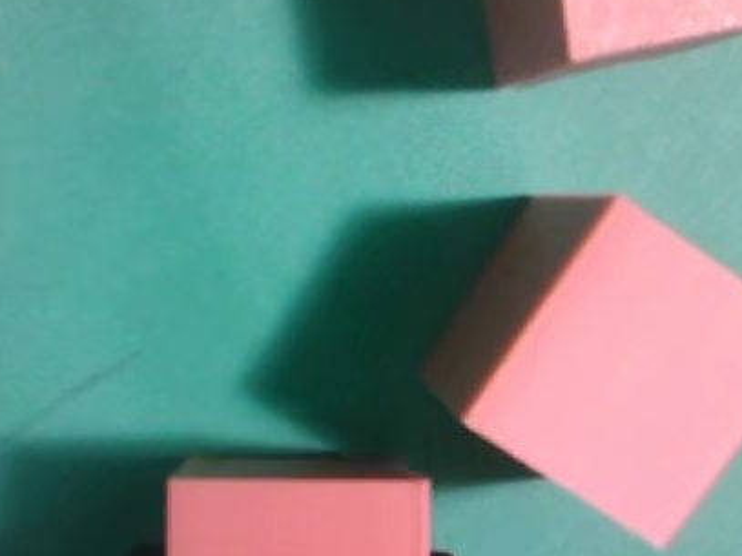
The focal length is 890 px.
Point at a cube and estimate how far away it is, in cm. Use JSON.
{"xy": [606, 350], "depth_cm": 10.0}
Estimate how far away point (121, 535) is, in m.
0.13
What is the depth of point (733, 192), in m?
0.13
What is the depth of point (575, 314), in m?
0.10
